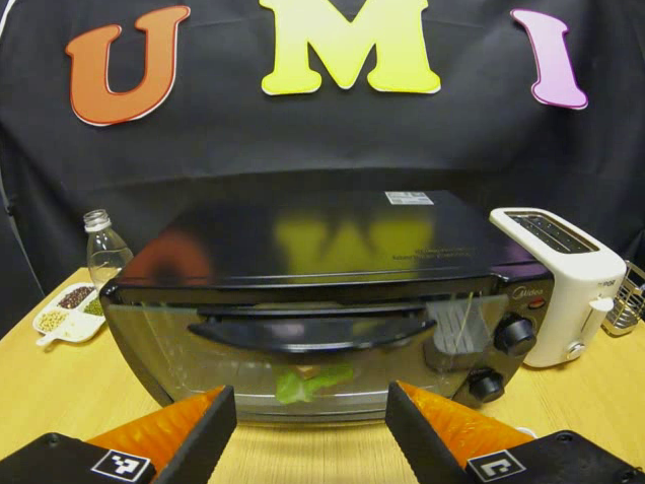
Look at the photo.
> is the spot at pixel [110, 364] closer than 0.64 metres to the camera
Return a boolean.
True
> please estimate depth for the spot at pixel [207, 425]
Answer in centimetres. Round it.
10 centimetres.
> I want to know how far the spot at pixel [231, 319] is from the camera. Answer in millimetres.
186 millimetres.
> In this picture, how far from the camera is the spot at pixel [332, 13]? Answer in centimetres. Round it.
46 centimetres.
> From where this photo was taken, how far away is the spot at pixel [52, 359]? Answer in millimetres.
311 millimetres.
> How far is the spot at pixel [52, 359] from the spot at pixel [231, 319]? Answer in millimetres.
381 millimetres.
